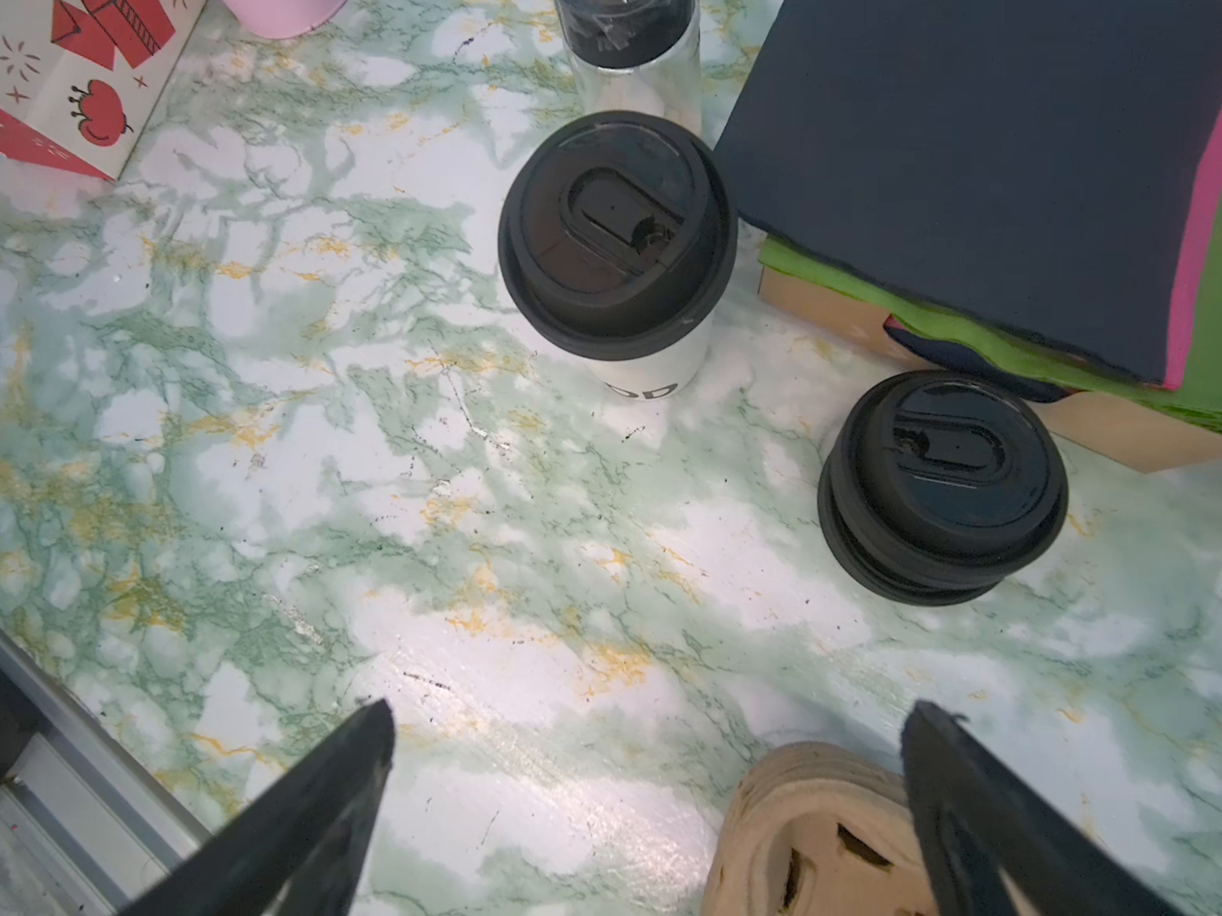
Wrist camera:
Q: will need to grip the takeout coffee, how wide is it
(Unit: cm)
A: approx. 8.4 centimeters
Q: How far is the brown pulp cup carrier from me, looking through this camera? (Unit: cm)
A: approx. 20.4 centimeters
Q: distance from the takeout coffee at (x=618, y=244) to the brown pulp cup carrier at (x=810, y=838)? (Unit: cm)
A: approx. 22.1 centimeters
